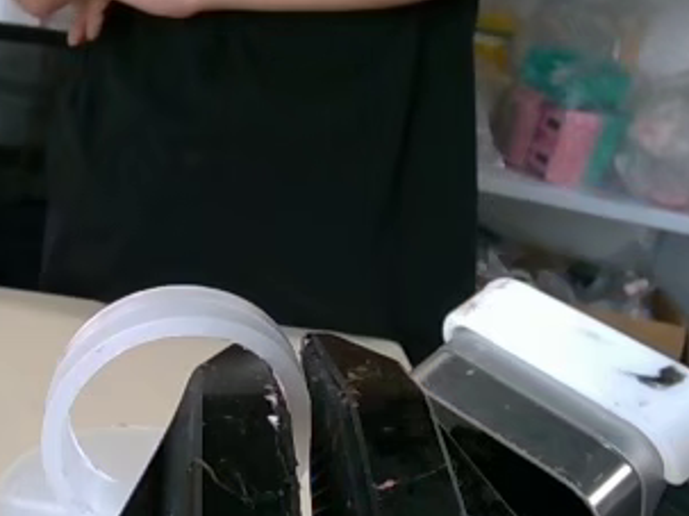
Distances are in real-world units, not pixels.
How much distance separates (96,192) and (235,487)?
2.230 feet

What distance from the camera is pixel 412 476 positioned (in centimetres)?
7.1

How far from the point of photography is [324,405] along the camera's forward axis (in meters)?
0.085

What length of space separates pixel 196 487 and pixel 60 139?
0.717m

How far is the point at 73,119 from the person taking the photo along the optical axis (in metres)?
0.724

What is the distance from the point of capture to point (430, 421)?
0.079 m

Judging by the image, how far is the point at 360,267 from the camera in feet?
2.469

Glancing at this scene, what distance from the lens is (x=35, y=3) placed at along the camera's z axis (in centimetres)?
63.1

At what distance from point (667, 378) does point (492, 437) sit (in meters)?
0.025

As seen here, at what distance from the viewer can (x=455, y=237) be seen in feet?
2.514

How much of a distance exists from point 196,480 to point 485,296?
9.2 centimetres

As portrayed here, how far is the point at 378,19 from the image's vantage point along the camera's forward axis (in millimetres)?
692

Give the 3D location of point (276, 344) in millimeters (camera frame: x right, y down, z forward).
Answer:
(-8, 10, 103)

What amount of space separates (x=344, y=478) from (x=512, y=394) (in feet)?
0.236

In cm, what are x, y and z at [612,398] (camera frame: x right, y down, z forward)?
(3.7, 2.0, 13.2)

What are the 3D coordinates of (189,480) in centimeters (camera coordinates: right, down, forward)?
(-1.2, 1.7, 6.8)

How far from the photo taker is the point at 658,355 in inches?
5.34
